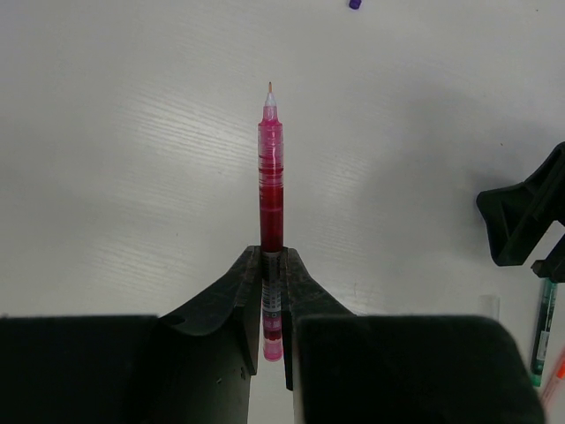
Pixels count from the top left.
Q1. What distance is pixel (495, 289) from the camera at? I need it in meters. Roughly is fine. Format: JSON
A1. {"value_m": 0.33}

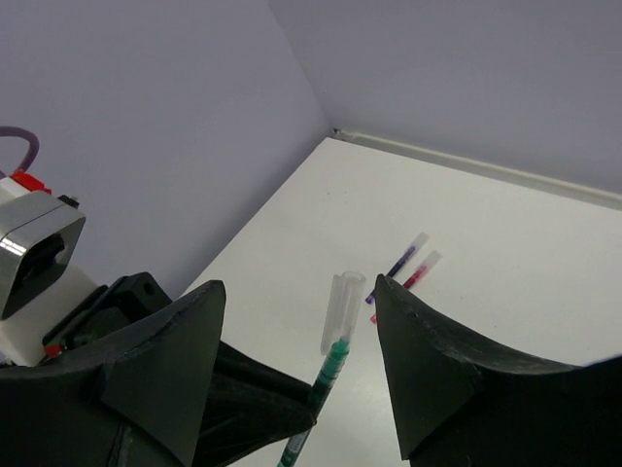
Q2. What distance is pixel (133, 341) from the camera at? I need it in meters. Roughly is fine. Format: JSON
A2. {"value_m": 0.09}

